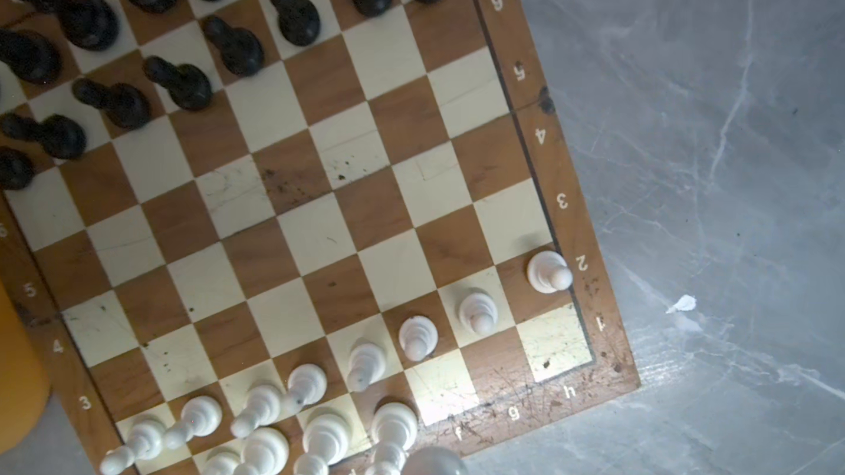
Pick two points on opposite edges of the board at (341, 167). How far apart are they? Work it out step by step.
True span ~ 23.9 cm
Endpoints: (10, 298), (547, 87)
Span in the image = sqrt((547 - 10)**2 + (298 - 87)**2) = 577 px
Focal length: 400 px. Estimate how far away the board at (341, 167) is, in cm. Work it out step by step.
Depth = focal length * true span / span in the image = 400 * 23.9 / 577 = 16.6 cm
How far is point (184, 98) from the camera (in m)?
0.15
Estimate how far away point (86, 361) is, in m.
0.17
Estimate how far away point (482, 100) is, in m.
0.16
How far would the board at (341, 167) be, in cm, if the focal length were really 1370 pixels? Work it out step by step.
Depth = focal length * true span / span in the image = 1370 * 23.9 / 577 = 56.7 cm
